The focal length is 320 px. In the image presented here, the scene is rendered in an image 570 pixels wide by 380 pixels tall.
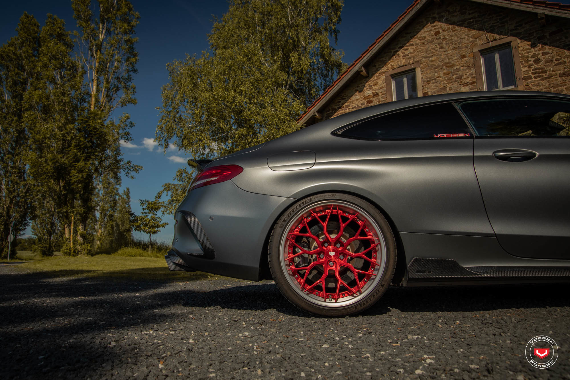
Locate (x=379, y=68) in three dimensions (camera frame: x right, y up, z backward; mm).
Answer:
(3594, 4643, -12203)

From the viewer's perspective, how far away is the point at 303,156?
7.71 feet

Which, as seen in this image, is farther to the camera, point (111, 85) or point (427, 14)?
point (111, 85)

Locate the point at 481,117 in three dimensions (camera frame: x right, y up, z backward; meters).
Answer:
(1.55, 0.57, -2.52)

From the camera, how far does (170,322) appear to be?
210cm

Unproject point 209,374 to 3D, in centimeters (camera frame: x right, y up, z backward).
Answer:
(-31, -76, -132)

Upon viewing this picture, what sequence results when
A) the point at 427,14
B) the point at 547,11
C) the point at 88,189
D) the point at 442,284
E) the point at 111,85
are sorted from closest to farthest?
the point at 442,284, the point at 547,11, the point at 427,14, the point at 88,189, the point at 111,85

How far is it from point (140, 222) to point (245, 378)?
19756 mm

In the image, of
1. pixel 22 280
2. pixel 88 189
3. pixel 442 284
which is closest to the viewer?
pixel 442 284

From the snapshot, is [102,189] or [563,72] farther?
[102,189]

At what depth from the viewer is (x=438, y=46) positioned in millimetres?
10977

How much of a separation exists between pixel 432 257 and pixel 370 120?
1.11 metres

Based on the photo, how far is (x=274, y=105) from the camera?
54.0 feet

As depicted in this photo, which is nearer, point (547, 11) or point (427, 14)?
point (547, 11)

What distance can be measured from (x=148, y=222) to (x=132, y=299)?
17467 millimetres

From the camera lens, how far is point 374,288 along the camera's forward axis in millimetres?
2158

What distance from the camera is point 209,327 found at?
1981 millimetres

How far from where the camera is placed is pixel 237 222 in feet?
7.47

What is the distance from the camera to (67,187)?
54.3ft

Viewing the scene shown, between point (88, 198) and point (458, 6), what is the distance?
1864 cm

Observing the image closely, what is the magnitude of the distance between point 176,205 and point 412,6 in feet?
50.5

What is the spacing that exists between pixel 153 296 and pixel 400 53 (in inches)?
469

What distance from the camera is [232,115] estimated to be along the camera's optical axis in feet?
54.7
